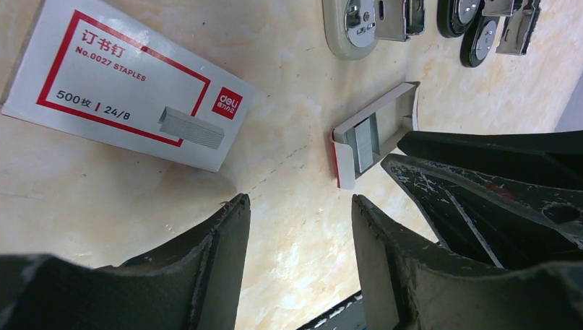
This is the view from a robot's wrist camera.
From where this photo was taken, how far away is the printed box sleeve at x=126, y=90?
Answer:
Roughly 9.5 cm
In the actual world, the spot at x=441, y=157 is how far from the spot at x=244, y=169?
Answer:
Roughly 10.2 cm
